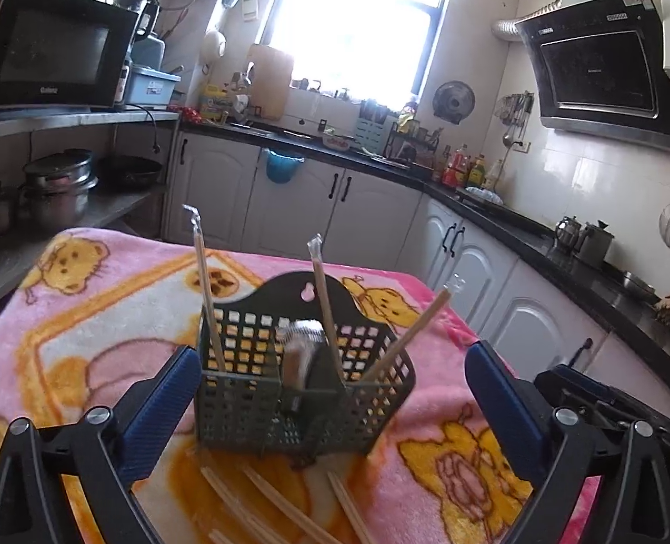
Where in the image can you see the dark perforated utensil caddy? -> (297, 389)
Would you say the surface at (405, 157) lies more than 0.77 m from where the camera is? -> Yes.
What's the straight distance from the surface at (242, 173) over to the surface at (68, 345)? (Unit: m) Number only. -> 1.318
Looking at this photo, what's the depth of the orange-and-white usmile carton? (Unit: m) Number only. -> Not in frame.
